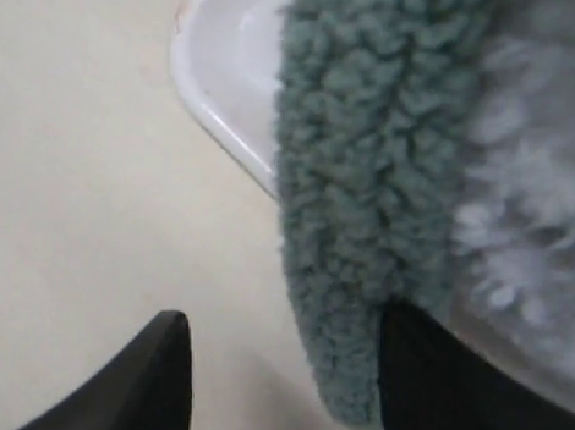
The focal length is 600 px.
Depth reading at the spot at pixel [408, 407]? Roughly is fine. Spell it out.
Answer:
One hundred millimetres
How far from the camera would you say the green scarf located at [360, 160] is? Roughly is fine. Spell it out.
Answer:
One hundred millimetres
What's the camera's distance to the white tray located at [226, 50]? Roughly is fine. Spell it out.
Answer:
One hundred ninety-nine millimetres
Pick the farther one: the spot at pixel [12, 426] or the spot at pixel [422, 319].
Answer:
The spot at pixel [12, 426]
